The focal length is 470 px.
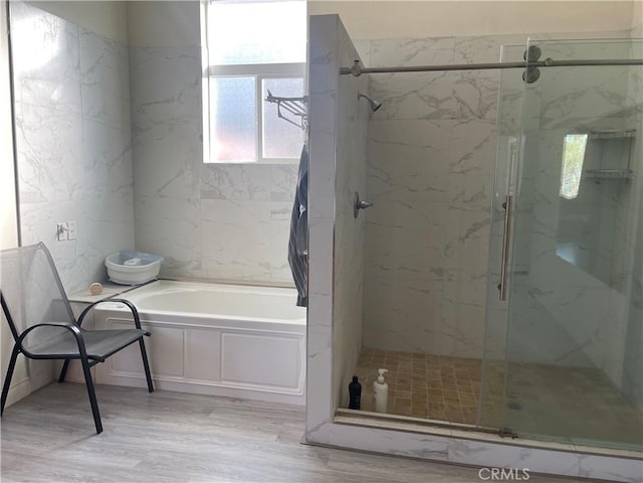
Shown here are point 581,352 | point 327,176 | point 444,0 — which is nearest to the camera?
point 327,176

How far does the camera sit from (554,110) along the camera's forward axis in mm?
2424

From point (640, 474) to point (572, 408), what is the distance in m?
0.37

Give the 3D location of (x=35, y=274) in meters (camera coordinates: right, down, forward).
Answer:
(-1.67, 0.19, 2.74)

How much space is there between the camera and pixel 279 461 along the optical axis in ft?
7.14

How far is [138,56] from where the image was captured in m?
3.59

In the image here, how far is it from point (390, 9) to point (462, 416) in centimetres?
262

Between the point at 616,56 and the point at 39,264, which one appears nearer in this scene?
the point at 616,56

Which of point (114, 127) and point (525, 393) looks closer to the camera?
point (525, 393)

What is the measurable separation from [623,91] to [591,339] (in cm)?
133

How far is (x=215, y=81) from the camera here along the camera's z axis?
3602 mm

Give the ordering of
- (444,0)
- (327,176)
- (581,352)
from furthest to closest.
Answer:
1. (444,0)
2. (581,352)
3. (327,176)

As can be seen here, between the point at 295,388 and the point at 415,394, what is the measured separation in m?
0.72

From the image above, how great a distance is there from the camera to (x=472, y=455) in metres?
2.15

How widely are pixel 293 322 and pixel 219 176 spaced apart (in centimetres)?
145

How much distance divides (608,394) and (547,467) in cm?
65

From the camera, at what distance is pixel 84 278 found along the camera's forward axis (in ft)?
10.7

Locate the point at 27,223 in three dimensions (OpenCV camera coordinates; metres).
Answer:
(-1.72, -0.10, 2.75)

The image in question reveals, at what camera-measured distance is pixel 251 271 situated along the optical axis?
3629mm

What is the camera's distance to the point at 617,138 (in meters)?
2.48

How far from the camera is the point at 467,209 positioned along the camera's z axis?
3.25 m

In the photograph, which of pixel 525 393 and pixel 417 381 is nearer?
pixel 525 393

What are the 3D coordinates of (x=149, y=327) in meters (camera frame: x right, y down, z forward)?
(-1.05, 0.52, 2.87)
